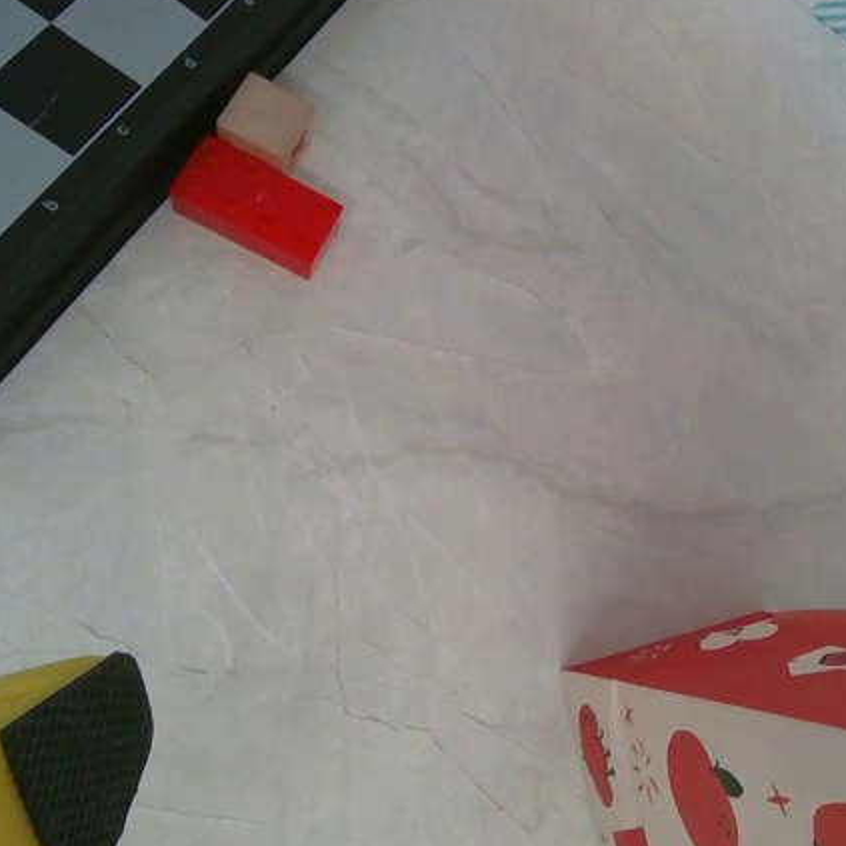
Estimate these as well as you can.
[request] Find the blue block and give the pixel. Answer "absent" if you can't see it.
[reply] absent
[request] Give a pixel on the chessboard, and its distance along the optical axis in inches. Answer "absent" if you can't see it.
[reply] [37, 103], 11.3 inches
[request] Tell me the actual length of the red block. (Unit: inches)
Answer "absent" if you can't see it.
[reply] 2.5 inches.
